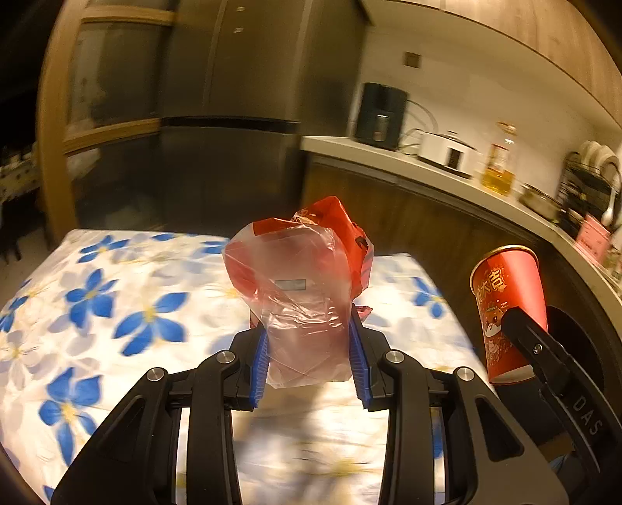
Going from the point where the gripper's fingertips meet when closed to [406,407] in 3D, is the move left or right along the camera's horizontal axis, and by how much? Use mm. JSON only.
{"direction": "right", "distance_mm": 25}

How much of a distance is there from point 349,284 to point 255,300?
41 millimetres

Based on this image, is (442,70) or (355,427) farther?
(442,70)

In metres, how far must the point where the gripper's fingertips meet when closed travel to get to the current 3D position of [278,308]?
0.036

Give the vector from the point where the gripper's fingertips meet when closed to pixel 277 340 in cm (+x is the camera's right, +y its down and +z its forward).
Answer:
(-1.3, 0.2, -3.2)

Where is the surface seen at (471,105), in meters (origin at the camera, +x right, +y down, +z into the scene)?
(0.844, -0.775, 0.858)

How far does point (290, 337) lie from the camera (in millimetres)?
99

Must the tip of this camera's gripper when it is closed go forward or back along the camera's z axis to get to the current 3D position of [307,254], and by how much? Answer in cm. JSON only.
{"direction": "back", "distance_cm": 3.0}

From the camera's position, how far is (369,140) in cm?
93.1

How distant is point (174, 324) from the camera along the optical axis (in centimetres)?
22.9

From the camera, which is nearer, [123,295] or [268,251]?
[268,251]

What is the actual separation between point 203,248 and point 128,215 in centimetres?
103.7

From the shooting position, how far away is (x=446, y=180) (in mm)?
639

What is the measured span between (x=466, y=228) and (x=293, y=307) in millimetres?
800

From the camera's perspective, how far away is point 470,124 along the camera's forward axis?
90.5cm

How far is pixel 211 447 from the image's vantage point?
3.8cm

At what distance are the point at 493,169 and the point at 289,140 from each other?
0.902 metres

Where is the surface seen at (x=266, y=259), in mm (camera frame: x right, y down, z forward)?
(-18, 2, 101)

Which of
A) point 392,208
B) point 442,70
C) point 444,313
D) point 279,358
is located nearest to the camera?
point 279,358

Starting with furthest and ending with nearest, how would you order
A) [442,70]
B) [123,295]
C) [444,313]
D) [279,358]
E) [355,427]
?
[442,70]
[444,313]
[123,295]
[355,427]
[279,358]

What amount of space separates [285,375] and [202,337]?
16.3 centimetres

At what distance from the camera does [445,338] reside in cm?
29.6

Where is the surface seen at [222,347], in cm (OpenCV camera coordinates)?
(-9.0, 9.6, 22.2)

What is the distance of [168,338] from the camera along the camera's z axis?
0.696 feet

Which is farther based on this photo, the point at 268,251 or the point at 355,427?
the point at 355,427

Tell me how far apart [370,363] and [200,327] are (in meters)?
0.221

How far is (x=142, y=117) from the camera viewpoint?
83.5 cm
